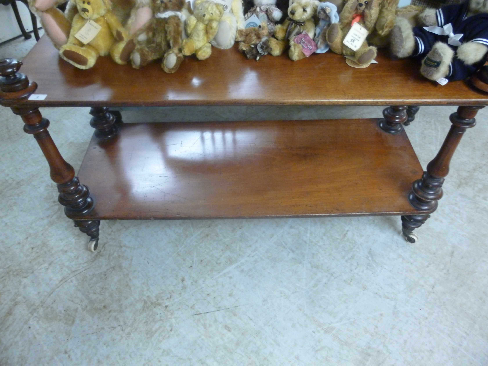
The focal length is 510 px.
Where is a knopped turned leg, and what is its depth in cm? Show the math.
Position in the image: (437, 172)
Edges: (405, 238), (471, 106)
Size in pixels = √((471 − 405)² + (238 − 106)²) = 148 px
True size ≈ 40.4 cm
Depth = focal length × true size / size in pixels = 510 × 40.4 / 148 = 139.2 cm
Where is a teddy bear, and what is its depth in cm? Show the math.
Position in the image: (253, 41)
Edges: (251, 58), (255, 27)
Size in pixels = √((255 − 251)² + (58 − 27)²) = 31 px
True size ≈ 8.3 cm
Depth = focal length × true size / size in pixels = 510 × 8.3 / 31 = 136.5 cm
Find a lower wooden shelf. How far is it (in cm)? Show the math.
Position in the image: (249, 170)
Edges: (78, 172), (420, 168)
Size in pixels = √((420 − 78)² + (172 − 168)²) = 342 px
True size ≈ 102.6 cm
Depth = focal length × true size / size in pixels = 510 × 102.6 / 342 = 153.0 cm
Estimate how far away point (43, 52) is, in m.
1.351
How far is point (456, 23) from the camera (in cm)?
126.1
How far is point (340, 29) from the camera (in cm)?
130.0
